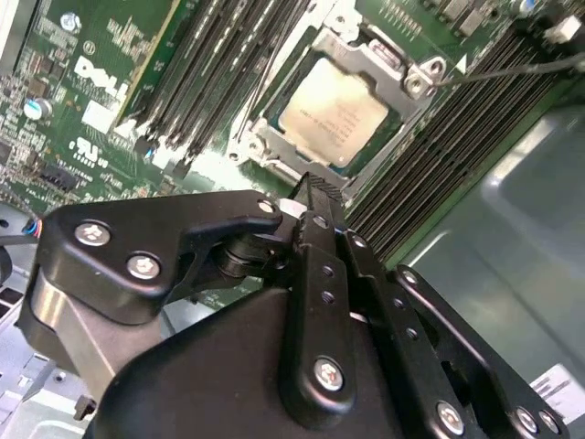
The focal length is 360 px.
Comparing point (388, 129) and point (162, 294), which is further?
point (388, 129)

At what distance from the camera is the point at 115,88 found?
0.580 ft

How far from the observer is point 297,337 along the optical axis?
0.230 feet

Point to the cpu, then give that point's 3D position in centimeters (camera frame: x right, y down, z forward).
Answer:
[335, 115], at (2.2, -5.0, 17.8)

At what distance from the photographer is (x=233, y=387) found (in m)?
0.06

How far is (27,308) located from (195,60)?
131mm

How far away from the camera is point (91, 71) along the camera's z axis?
0.17 metres

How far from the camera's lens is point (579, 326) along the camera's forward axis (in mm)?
125

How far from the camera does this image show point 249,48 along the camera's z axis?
16.9 cm

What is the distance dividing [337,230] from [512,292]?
0.270 ft

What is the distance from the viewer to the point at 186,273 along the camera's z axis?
9.8 centimetres

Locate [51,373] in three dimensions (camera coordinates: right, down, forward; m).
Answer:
(-0.107, 0.070, 0.160)

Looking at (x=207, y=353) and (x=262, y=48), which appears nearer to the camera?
(x=207, y=353)

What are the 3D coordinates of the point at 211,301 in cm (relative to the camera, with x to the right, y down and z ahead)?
(-5.2, 5.6, 23.9)

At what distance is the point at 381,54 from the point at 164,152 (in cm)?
11.3

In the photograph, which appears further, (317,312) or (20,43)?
(20,43)

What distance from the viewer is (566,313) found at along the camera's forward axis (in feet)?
0.43

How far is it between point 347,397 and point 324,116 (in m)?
0.14
